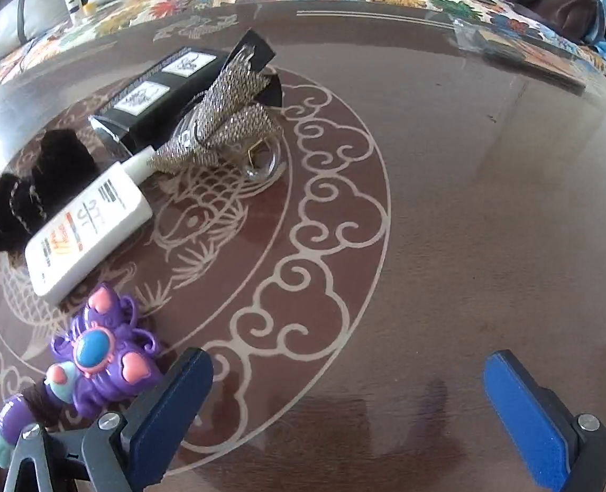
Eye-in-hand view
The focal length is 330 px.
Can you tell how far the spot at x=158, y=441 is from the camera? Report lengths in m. 0.072
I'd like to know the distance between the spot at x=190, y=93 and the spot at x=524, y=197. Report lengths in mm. 233
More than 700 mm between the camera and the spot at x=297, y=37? No
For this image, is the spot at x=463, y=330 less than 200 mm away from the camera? Yes
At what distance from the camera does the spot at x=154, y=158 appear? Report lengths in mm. 163
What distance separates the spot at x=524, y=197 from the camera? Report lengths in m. 0.175
